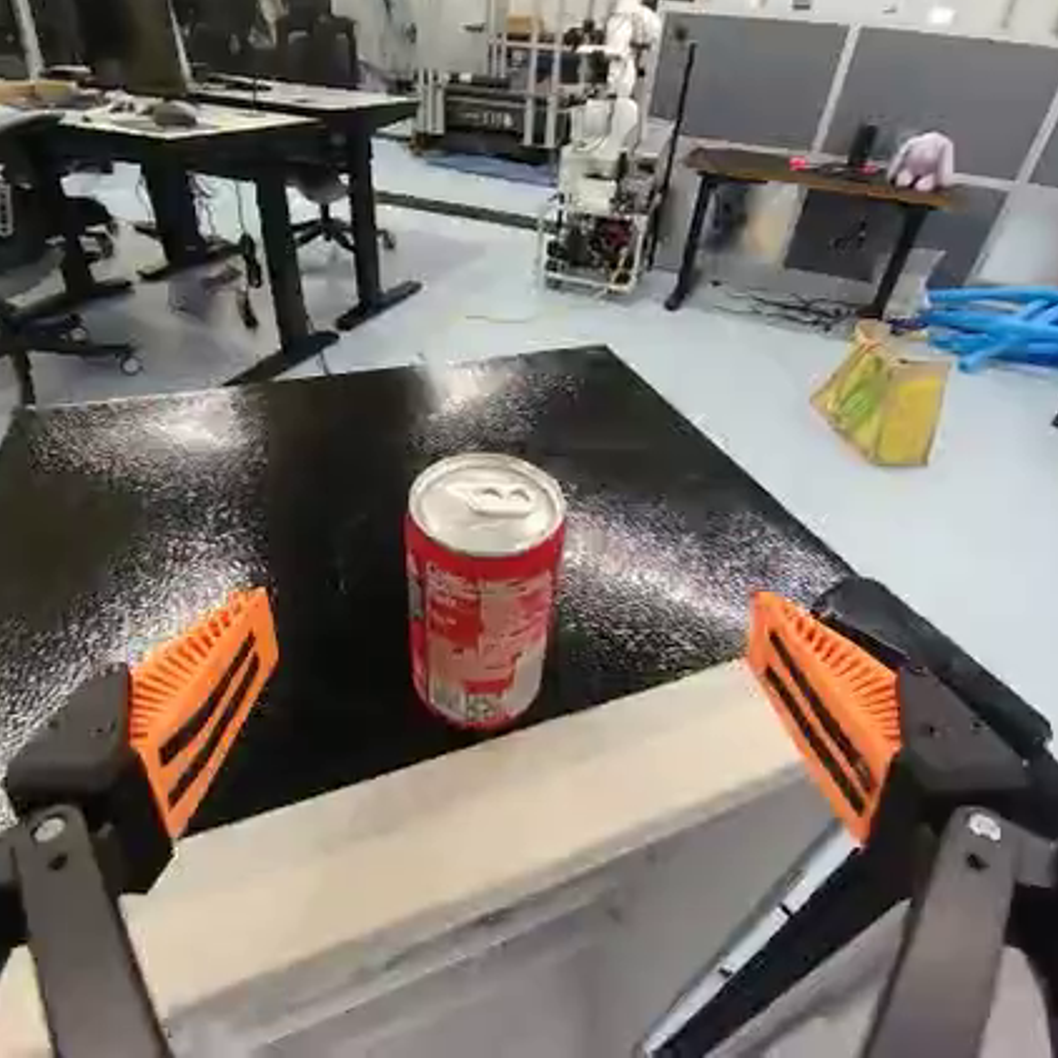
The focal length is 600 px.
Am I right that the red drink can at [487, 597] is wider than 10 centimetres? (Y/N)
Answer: N
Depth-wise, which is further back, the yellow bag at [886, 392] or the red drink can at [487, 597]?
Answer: The yellow bag
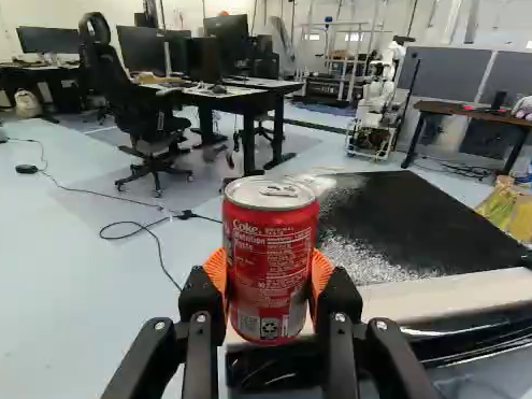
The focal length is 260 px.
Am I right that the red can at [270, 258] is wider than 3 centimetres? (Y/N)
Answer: Y
